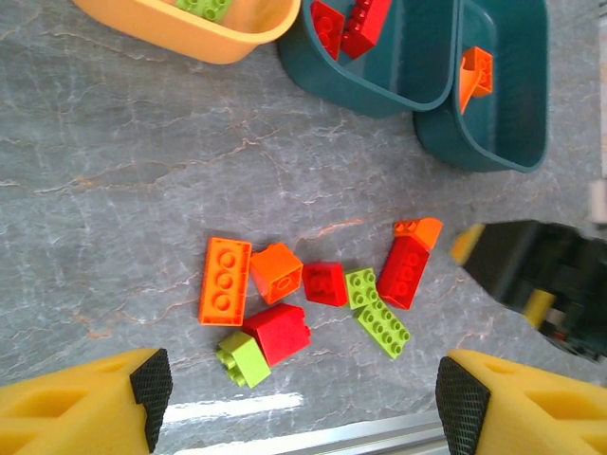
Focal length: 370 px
Suppose a grasp at the current spot misses the lime brick at (x=239, y=353). Seen from the camera, which side of the lime brick at (x=239, y=353) did the empty grasp land on, left or right? Right
Which of the orange brick at (x=229, y=256) or the lime brick at (x=239, y=353) would a wiper moving downward from the image's top border reach sooner? The orange brick
